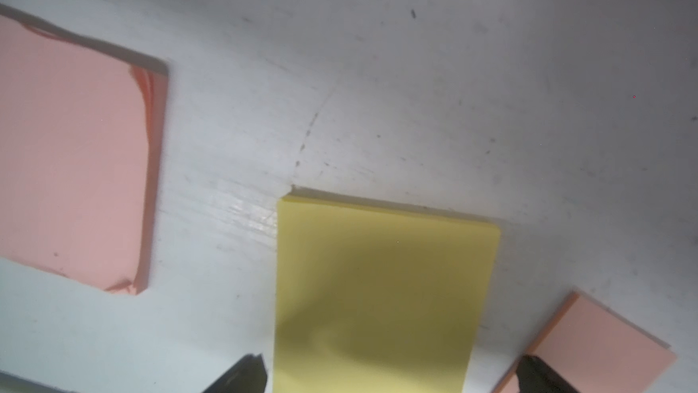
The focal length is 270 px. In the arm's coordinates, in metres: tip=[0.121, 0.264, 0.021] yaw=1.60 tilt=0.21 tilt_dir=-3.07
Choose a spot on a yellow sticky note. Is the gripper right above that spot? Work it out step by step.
Yellow sticky note: at (383, 276)
Spot straight below the gripper: (385, 348)
Error right in the image ~ 0.000 m
Error up in the image ~ 0.029 m
Image right, in the arm's axes = (cos(yaw), sin(yaw)) = (cos(1.60), sin(1.60)) = (-0.029, 1.000)
Image up, in the arm's axes = (-sin(yaw), cos(yaw)) = (-1.000, -0.029)
Move = error right * image right + error up * image up = 0.000 * (-0.029, 1.000) + 0.029 * (-1.000, -0.029) = (-0.029, -0.001) m
New position = tip + move = (0.121, 0.264) + (-0.029, -0.001) = (0.092, 0.263) m
Length of the move = sqrt((-0.029)**2 + (-0.001)**2) = 0.029 m
Lined up (within 0.02 m)? 0.029 >= 0.02, so no
